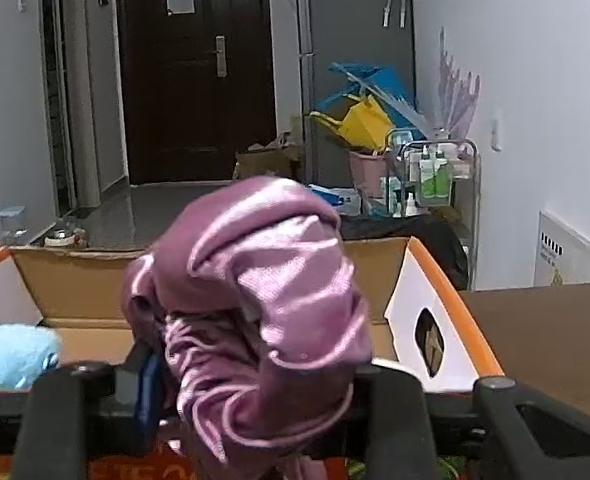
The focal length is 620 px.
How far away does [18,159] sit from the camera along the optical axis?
2.91 metres

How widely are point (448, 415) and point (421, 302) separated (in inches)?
12.61

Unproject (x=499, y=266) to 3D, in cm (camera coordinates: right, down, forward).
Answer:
(60.8, 8.5, 177.6)

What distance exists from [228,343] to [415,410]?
33 millimetres

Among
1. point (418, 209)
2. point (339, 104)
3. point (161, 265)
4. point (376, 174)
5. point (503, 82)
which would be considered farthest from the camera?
point (339, 104)

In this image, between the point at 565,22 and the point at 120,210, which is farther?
the point at 120,210

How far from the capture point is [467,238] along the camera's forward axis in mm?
2032

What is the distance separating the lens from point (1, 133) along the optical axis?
2689mm

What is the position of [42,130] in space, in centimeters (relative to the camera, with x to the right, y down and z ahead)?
(-140.4, -60.5, 322.2)

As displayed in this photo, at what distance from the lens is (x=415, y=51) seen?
285.6 centimetres

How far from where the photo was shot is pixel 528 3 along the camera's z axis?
138.3 cm

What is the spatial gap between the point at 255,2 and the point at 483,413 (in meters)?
4.73

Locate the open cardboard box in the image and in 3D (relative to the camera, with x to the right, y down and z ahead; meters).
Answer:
(441, 327), at (0.086, 0.051, 0.353)

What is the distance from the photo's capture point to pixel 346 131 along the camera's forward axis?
259.8 cm

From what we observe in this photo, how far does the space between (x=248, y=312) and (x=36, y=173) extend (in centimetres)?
338.7

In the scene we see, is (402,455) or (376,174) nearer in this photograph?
(402,455)

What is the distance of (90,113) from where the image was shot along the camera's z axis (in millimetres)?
3825

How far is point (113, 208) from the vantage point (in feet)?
13.21
